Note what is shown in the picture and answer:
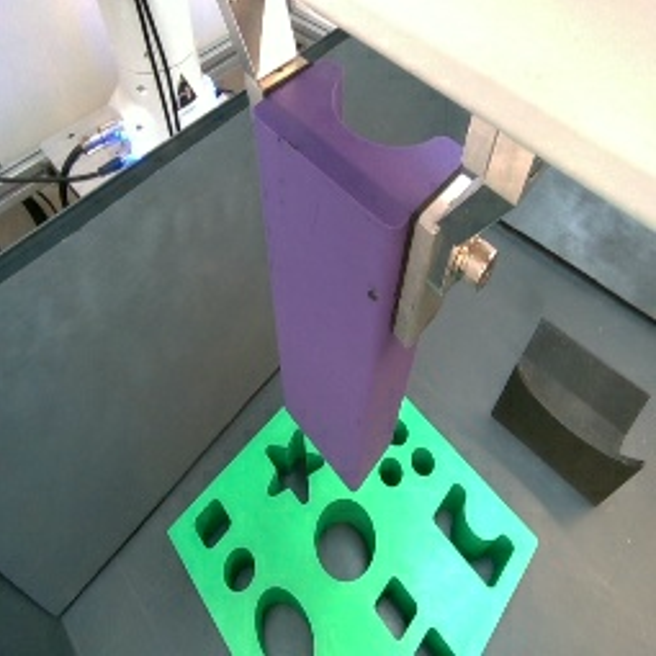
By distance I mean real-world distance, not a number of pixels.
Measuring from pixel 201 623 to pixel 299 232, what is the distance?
12.94 inches

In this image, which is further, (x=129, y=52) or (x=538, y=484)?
(x=129, y=52)

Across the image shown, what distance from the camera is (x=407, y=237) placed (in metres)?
0.12

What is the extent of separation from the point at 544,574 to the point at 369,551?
0.545ft

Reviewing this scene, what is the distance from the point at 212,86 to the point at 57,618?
1.822 feet

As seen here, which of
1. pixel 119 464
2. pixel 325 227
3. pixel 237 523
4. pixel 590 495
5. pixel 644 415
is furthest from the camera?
pixel 644 415

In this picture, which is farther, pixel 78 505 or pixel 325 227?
pixel 78 505

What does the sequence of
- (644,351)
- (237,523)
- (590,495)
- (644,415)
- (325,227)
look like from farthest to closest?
(644,351) → (644,415) → (590,495) → (237,523) → (325,227)

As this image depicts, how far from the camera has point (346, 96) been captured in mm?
524

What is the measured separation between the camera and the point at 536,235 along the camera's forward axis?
57.3 centimetres

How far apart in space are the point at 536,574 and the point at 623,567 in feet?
0.28

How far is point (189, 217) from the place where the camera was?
0.42 meters

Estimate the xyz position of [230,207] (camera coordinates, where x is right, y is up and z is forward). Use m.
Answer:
(-0.108, 0.100, 0.442)

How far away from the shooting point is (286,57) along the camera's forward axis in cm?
14.3

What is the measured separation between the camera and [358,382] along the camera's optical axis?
6.56 inches

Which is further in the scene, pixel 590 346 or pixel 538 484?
pixel 590 346

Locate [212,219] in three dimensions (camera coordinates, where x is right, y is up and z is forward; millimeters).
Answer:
(-125, 87, 431)

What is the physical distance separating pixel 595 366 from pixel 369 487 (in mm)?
284

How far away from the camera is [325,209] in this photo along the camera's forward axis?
127 millimetres

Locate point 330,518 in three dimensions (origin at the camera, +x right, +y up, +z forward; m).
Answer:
(0.002, -0.137, 0.384)

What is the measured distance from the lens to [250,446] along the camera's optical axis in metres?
0.39

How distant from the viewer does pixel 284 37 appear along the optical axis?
0.453ft

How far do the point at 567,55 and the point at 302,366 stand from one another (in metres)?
0.16
